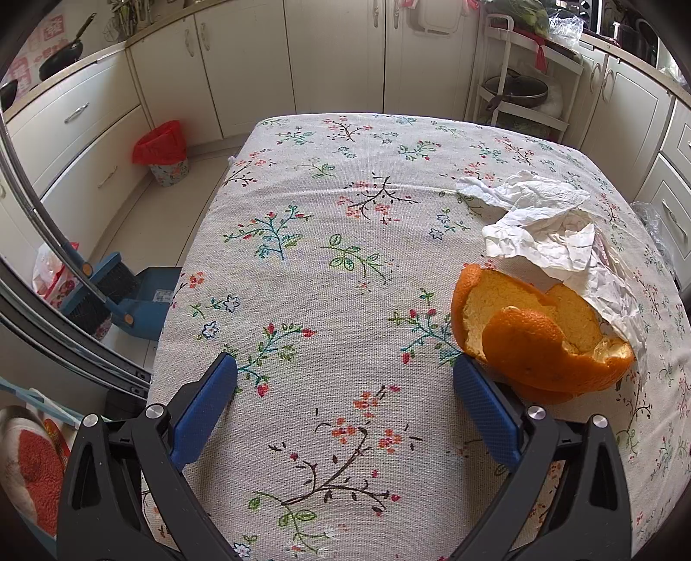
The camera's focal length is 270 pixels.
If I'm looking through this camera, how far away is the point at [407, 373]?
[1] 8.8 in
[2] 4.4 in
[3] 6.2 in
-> [2]
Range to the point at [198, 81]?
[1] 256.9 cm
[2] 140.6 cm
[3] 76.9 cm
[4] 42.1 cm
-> [3]
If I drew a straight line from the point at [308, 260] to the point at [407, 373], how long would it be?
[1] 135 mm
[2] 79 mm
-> [2]
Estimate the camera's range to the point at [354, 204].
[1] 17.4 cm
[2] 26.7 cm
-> [1]
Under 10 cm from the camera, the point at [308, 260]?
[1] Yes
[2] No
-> [2]
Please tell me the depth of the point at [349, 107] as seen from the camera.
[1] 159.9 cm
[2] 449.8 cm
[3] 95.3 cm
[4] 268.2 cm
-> [3]
